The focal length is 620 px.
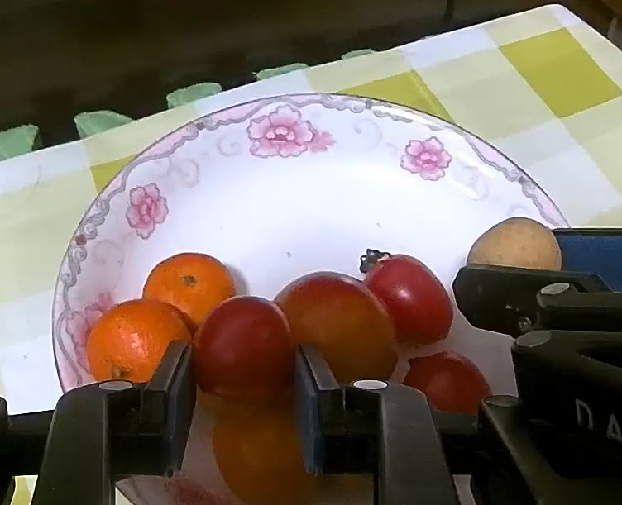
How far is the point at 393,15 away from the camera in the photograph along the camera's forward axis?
31.5 cm

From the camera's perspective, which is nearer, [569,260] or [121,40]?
[569,260]

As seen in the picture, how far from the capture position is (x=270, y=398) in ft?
0.499

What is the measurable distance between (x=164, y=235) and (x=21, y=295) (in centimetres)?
6.3

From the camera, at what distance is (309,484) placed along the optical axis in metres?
0.170

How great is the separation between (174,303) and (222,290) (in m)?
0.017

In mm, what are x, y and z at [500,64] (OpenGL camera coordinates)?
(106, 102, -318)

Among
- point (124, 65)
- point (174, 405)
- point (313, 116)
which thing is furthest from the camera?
point (124, 65)

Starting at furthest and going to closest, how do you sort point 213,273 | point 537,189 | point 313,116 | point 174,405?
point 313,116 > point 537,189 > point 213,273 > point 174,405

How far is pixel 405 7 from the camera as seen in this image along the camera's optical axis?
0.314 meters

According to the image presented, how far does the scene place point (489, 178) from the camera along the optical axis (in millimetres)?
239

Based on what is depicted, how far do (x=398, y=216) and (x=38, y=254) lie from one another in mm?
148

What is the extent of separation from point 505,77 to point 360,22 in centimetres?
8.4

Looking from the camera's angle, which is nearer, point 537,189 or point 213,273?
point 213,273

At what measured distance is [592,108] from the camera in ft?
1.004

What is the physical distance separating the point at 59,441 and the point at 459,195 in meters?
0.196

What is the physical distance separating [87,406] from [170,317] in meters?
0.085

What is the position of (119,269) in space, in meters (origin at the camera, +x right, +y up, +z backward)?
(-0.068, -0.006, -0.213)

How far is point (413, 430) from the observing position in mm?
93

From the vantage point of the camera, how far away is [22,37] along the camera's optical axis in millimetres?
241

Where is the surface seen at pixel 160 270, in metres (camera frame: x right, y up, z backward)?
(-0.050, -0.006, -0.202)

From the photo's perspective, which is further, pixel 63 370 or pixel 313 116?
pixel 313 116

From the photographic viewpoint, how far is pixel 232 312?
15.0 centimetres
